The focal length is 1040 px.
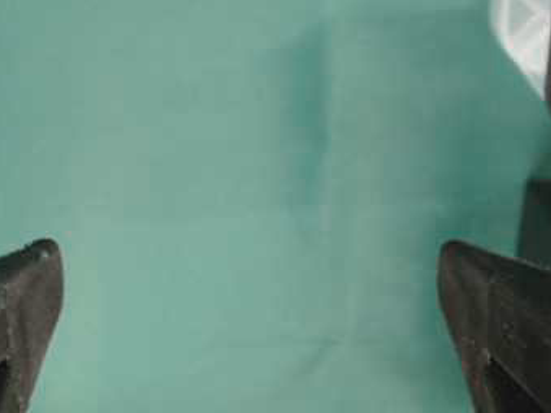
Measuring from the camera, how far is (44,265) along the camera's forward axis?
6.08 inches

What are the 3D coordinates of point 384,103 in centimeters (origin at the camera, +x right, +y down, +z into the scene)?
(4.0, -3.8, 38.7)

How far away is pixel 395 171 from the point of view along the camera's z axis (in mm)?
401

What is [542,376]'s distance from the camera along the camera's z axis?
12.2cm

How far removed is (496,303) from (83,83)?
260 mm

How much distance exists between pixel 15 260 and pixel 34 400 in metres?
0.304

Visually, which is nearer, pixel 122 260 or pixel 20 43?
pixel 20 43

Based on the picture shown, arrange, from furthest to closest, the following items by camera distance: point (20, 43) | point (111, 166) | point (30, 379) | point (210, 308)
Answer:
point (210, 308) → point (111, 166) → point (20, 43) → point (30, 379)

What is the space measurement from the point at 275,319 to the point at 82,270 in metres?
0.082

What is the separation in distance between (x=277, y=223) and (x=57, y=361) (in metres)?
0.110

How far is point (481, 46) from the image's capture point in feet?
1.250

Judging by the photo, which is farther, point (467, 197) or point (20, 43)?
point (467, 197)

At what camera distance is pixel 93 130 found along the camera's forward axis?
0.380 metres

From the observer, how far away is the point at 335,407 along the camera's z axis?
17.79 inches

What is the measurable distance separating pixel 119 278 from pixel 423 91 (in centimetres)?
13.9

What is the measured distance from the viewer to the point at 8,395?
14.1 centimetres

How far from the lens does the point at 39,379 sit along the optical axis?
43.0 centimetres

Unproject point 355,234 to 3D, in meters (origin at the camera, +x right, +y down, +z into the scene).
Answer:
(0.032, 0.011, 0.412)

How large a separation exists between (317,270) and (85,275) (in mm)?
93

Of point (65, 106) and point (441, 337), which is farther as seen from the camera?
point (441, 337)

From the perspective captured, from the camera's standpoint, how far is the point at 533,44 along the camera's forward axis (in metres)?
0.346

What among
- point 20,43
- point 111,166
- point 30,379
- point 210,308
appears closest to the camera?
point 30,379

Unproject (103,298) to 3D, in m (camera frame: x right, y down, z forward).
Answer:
(-0.069, 0.037, 0.414)
